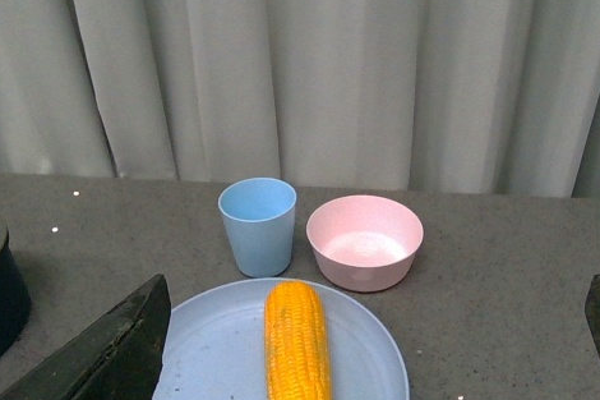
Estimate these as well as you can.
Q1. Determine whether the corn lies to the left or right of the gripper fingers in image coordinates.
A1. left

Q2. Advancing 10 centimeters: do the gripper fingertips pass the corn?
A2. no

